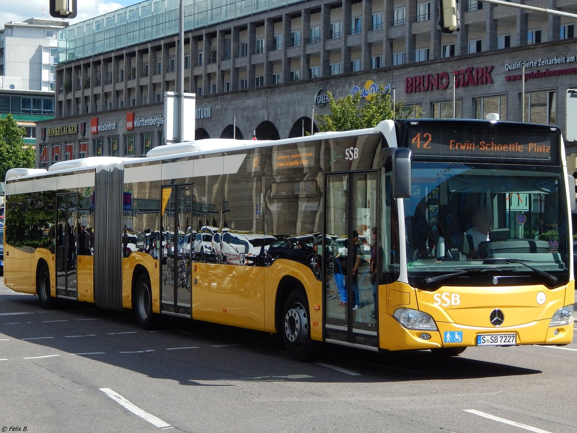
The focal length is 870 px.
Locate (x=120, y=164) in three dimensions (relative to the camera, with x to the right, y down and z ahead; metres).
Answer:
(-3.25, -1.01, 16.84)

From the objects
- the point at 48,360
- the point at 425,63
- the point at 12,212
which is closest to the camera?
the point at 48,360

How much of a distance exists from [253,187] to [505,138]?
378 centimetres

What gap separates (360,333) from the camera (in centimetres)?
1008

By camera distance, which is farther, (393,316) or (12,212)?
(12,212)

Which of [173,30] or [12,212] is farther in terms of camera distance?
[173,30]

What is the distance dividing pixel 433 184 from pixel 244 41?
174 ft

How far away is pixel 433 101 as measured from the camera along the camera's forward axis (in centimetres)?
4369

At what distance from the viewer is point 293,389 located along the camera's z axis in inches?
368

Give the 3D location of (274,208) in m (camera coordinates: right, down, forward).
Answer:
(-0.19, -0.11, 11.81)

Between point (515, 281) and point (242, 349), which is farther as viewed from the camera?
point (242, 349)

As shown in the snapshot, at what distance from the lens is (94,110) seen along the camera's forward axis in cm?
7838

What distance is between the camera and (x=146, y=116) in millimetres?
64500

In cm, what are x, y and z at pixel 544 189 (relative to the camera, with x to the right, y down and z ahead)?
(302, -31, 1027)

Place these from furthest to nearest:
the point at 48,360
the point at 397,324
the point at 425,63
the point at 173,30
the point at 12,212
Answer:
the point at 173,30, the point at 425,63, the point at 12,212, the point at 48,360, the point at 397,324

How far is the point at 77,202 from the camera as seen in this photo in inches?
727

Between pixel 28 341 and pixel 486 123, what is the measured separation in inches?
314

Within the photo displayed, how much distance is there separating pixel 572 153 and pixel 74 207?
2658cm

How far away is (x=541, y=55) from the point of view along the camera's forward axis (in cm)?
3888

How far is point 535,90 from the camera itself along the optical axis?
3931 cm

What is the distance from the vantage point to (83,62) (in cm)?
7919

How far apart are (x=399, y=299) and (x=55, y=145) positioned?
238 feet

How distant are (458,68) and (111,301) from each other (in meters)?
29.3
